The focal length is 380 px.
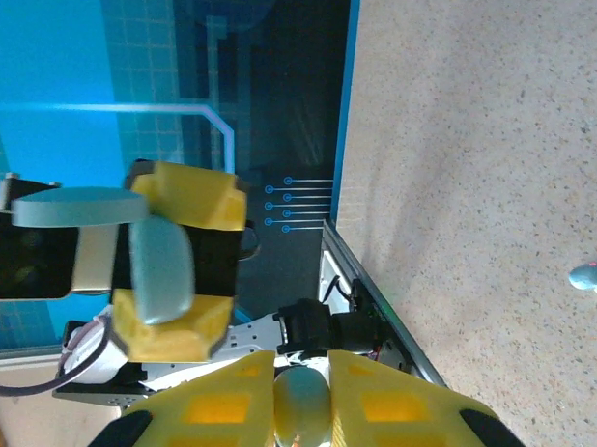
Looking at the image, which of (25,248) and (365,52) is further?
(365,52)

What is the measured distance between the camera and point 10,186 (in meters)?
0.183

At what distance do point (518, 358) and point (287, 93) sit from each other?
0.581 metres

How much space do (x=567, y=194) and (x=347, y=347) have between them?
1.153 feet

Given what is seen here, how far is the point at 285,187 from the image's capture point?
2.600 ft

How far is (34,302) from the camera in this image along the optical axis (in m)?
0.777

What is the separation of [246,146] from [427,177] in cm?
40.9

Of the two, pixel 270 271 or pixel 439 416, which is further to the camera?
pixel 270 271

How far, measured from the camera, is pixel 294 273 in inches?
34.70

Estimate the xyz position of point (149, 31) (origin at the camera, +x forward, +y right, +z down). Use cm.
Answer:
(63.0, -24.9, -32.1)

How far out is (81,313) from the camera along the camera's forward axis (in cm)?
81.0

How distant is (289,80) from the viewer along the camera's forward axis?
70.9cm

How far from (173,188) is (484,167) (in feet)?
0.955

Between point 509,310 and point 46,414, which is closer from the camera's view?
point 509,310

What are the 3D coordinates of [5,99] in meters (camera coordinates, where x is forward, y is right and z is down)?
(0.622, -0.486, -0.205)

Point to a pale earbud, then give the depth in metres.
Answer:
(301, 403), 0.080 metres

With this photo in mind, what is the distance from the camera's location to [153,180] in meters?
0.157

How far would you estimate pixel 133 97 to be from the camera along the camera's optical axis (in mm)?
665
